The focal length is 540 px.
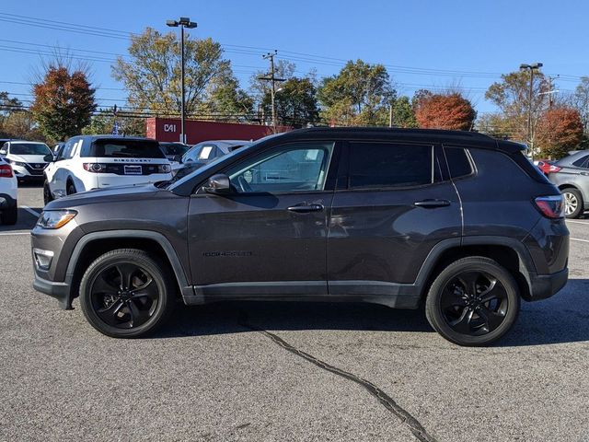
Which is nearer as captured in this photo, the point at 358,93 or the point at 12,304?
the point at 12,304

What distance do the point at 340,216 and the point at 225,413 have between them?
1.80m

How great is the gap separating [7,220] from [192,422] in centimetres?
924

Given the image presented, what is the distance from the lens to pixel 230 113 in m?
60.2

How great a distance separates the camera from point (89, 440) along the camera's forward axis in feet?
9.95

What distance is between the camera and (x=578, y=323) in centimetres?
523

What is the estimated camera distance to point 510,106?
45.8 metres

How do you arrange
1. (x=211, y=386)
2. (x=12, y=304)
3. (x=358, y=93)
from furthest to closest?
(x=358, y=93) → (x=12, y=304) → (x=211, y=386)

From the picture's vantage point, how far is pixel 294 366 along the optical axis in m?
4.06

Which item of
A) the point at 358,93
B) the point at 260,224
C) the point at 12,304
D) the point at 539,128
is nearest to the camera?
the point at 260,224

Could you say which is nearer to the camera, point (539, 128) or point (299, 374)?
point (299, 374)

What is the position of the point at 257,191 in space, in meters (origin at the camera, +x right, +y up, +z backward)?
(-0.31, 0.24, -4.48)

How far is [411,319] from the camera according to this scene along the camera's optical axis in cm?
529

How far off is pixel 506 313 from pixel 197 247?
2.62 m

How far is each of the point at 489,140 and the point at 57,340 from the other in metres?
4.04

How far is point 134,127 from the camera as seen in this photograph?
60531 millimetres

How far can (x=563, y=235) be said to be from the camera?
15.0 ft

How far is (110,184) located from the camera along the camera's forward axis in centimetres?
1044

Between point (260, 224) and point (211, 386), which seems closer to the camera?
point (211, 386)

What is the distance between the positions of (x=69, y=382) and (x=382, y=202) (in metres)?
2.69

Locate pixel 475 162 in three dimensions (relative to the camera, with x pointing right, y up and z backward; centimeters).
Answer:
(153, 49, -458)

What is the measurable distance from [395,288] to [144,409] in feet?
7.09

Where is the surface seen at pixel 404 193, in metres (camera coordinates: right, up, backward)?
(0.90, 0.22, -4.45)
